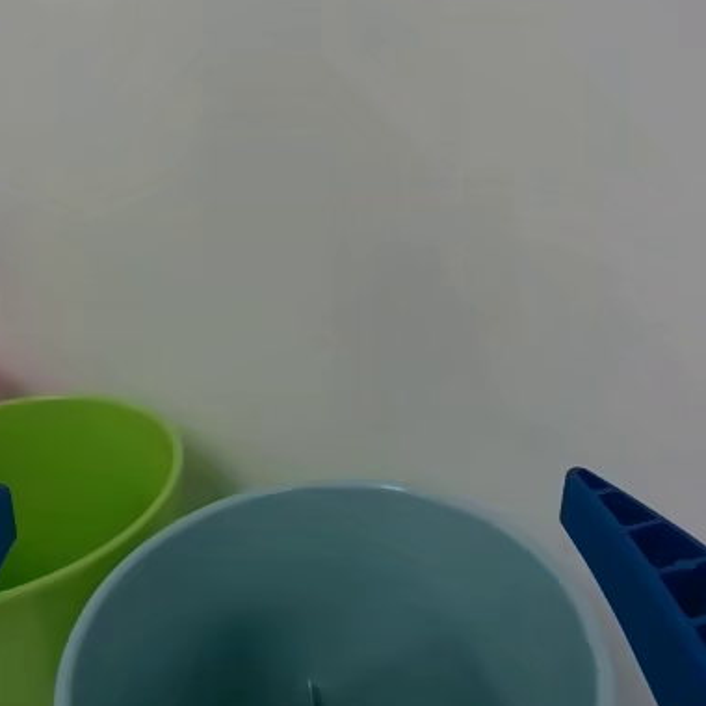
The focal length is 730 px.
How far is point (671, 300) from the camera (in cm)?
23.2
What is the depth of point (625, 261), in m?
0.236
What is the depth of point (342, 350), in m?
0.313
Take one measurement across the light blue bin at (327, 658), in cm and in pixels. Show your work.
Real span ≈ 16.0 cm
Edge pixels: (58, 682), (610, 682)
Apparent span = 610 − 58 = 552 px
